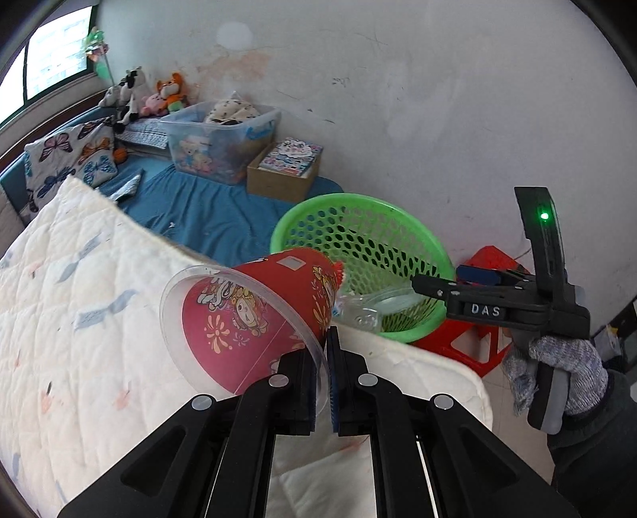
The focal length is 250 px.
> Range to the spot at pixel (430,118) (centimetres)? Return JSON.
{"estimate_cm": 67.6}
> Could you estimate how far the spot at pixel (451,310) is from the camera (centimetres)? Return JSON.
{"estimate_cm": 15.0}
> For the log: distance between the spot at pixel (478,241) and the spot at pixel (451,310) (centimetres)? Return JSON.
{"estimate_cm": 94.3}
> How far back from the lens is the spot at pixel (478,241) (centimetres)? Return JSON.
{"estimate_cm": 88.0}
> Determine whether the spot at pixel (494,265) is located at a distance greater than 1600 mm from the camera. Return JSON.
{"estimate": false}
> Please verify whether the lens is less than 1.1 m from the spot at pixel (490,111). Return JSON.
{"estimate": true}
